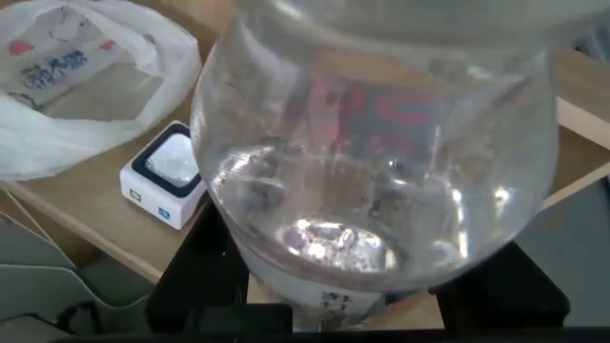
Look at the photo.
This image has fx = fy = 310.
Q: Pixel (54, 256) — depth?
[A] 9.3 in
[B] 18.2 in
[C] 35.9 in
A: [C] 35.9 in
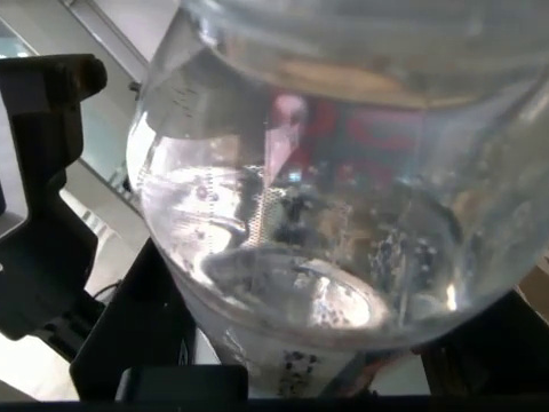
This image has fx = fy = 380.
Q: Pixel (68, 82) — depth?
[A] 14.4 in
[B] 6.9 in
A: [B] 6.9 in
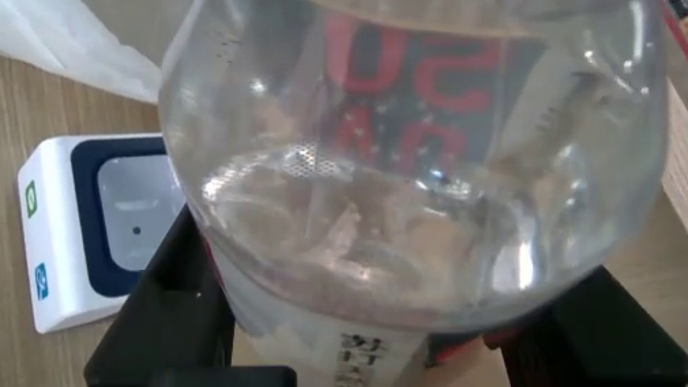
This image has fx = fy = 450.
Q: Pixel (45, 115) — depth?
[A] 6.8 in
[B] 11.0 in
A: [B] 11.0 in
